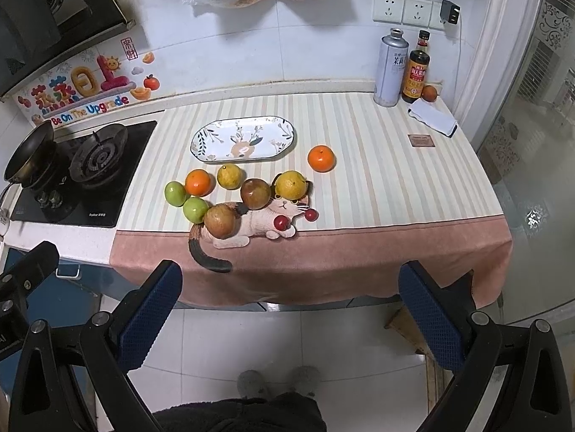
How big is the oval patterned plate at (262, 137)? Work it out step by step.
Real size ≈ 28.1 cm
Edge pixels: (190, 143), (294, 135)
Size in the image = √((294 - 190)² + (143 - 135)²) = 104 px
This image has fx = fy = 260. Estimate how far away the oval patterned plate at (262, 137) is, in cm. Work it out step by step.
Depth = focal length · real size / size in the image = 260 · 28.1 / 104 = 70.2 cm
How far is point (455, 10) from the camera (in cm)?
48.3
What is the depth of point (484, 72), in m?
0.551
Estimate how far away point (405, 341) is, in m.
0.987
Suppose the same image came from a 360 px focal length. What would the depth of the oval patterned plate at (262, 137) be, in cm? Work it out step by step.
Depth = focal length · real size / size in the image = 360 · 28.1 / 104 = 97.3 cm
